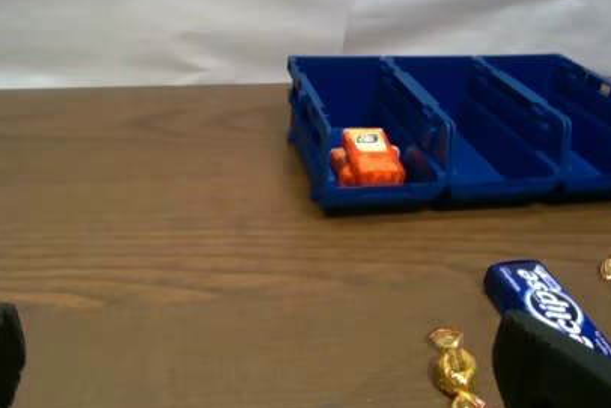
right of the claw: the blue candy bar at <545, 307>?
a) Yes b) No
a)
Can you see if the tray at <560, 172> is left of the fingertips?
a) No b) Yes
a)
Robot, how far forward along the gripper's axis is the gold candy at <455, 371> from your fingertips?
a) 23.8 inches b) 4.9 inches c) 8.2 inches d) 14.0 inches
b)
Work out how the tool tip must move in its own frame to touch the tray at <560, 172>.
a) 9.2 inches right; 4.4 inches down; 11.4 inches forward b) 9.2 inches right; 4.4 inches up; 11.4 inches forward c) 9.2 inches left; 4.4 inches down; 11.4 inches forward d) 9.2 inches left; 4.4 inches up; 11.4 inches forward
a)
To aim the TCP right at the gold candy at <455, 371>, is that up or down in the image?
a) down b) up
a)
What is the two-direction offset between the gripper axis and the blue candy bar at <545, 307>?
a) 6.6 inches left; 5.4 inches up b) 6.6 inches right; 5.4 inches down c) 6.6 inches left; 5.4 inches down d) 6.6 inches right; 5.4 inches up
b)
